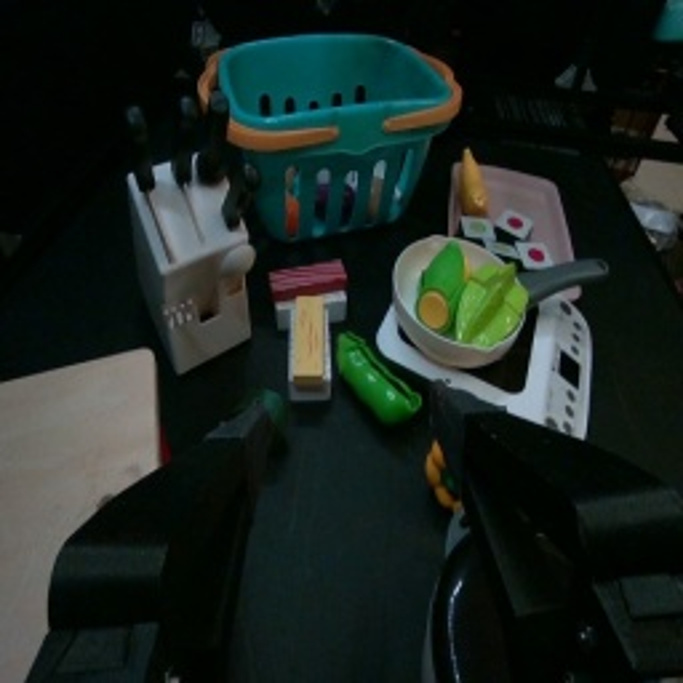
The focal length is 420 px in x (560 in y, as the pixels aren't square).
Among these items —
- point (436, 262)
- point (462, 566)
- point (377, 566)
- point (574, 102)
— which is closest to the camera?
point (462, 566)

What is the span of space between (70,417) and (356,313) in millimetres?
265

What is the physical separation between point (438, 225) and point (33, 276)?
18.65 inches

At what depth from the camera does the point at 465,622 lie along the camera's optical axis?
183 mm

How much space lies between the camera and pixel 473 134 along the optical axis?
68.0 centimetres

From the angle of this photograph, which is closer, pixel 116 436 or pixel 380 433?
pixel 116 436

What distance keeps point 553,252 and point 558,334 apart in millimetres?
143

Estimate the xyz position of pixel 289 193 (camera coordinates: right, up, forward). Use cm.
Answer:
(-5.7, 12.2, 44.9)

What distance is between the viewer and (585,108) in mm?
744

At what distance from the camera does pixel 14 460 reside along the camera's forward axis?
0.235 meters

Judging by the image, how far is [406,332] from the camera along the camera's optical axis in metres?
0.391

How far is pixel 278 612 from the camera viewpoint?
27.8cm

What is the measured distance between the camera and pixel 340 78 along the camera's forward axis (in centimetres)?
58.2

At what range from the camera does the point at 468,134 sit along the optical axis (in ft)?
2.229

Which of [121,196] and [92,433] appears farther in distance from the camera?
[121,196]

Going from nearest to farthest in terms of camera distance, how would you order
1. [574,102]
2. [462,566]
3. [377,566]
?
[462,566] < [377,566] < [574,102]

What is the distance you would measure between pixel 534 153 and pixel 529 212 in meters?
0.143

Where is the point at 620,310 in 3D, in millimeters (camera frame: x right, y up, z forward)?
(312, 29, 466)

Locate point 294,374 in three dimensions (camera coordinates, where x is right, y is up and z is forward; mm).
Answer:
(-41, -19, 358)

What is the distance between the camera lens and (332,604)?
0.927 ft

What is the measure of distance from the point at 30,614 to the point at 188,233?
214 millimetres

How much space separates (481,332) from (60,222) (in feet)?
1.634
